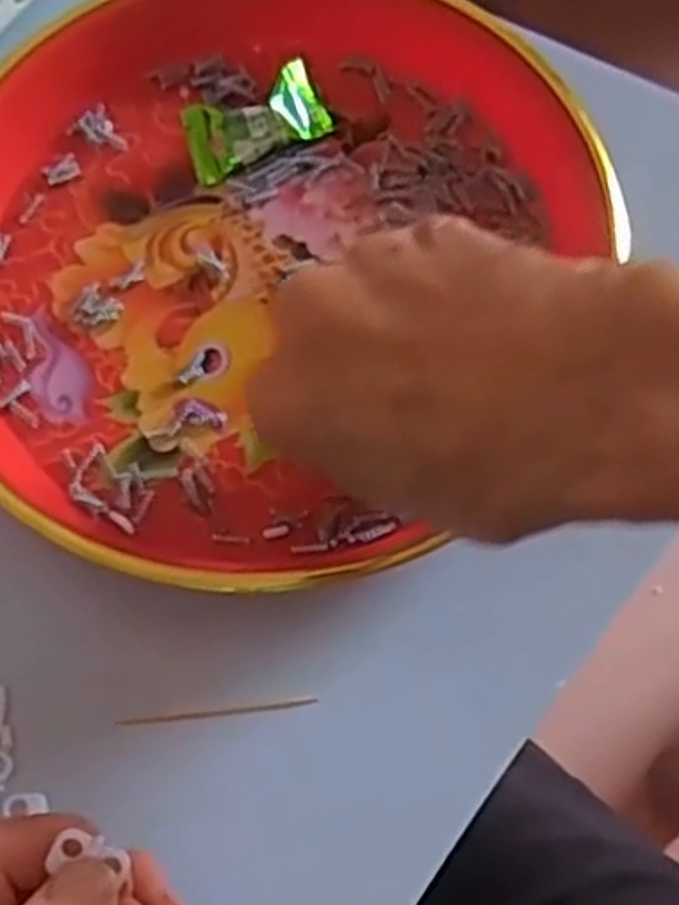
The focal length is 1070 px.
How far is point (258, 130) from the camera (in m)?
0.359
